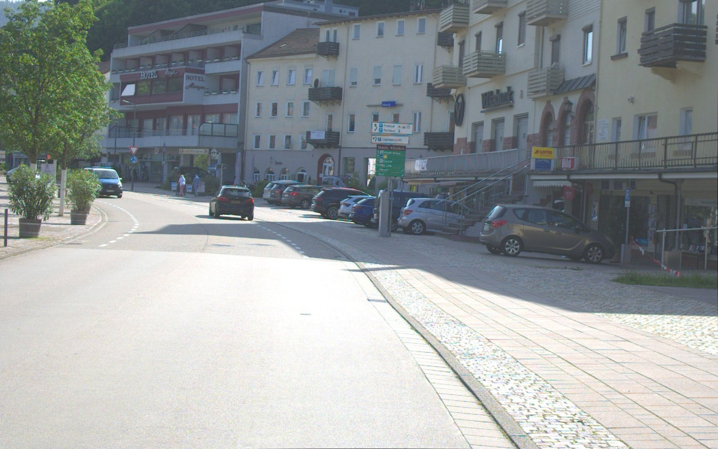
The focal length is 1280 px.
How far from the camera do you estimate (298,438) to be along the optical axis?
8.39 m

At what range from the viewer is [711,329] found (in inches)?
664

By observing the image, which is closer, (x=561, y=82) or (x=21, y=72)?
(x=21, y=72)

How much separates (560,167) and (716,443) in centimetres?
3826

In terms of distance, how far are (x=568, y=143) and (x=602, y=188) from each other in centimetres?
750

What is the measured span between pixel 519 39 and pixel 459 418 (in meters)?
54.1

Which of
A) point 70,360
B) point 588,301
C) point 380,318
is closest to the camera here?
point 70,360

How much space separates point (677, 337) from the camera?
51.0 feet

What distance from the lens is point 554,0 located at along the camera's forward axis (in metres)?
57.5

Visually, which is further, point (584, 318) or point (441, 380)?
point (584, 318)

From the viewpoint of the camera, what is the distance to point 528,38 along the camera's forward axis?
60.5 m

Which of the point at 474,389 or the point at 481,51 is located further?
the point at 481,51

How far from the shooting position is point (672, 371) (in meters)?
12.2

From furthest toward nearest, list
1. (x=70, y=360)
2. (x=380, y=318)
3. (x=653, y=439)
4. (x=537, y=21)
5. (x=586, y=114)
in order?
(x=537, y=21), (x=586, y=114), (x=380, y=318), (x=70, y=360), (x=653, y=439)

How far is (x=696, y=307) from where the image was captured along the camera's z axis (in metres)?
20.3

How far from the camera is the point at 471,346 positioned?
46.7 ft

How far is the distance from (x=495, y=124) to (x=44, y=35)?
31.6 meters

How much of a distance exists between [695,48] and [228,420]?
33.3m

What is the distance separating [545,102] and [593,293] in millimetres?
34835

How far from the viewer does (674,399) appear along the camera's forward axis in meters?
10.4

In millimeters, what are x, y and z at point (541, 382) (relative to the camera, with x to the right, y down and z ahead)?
(1628, 1423, 11296)

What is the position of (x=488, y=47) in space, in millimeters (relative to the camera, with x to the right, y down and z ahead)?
(7009, -9071, 67908)

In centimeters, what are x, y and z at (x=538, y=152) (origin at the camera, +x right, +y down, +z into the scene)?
(732, -271, 5160)
